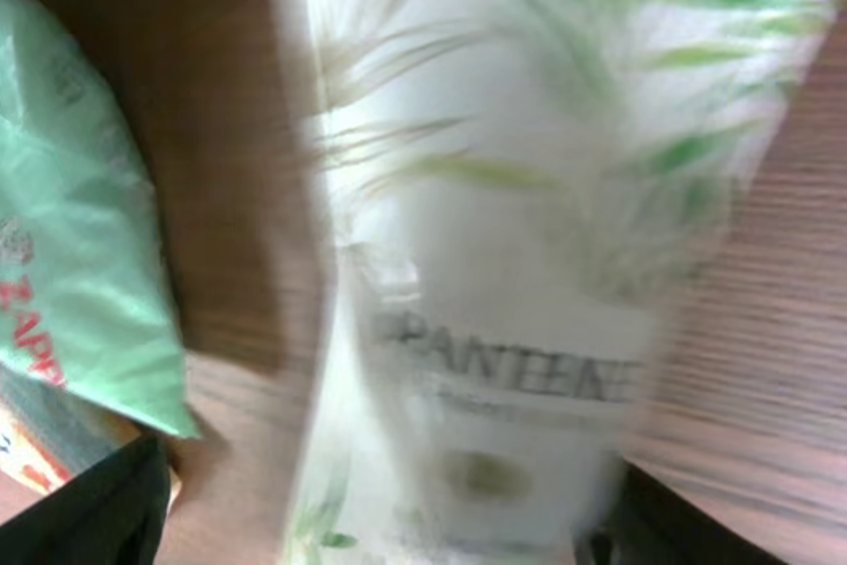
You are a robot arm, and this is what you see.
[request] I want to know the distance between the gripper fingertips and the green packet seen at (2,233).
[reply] Measured from the fingertips, the green packet seen at (2,233) is 9.1cm away.
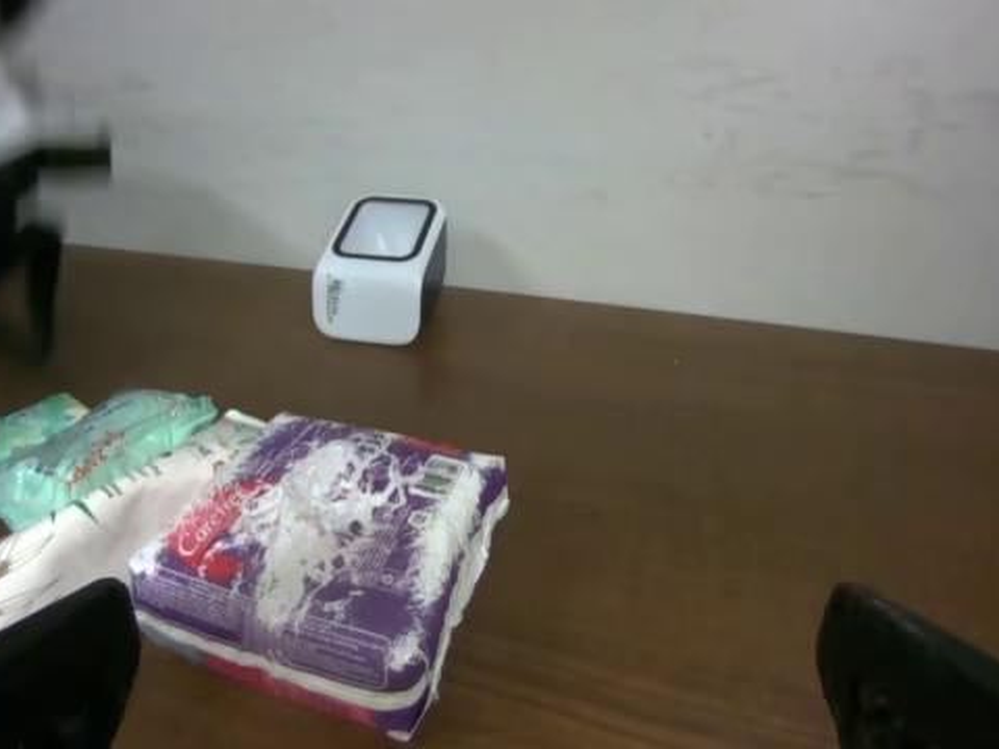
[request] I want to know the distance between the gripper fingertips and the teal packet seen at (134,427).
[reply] Measured from the fingertips, the teal packet seen at (134,427) is 32.1cm away.
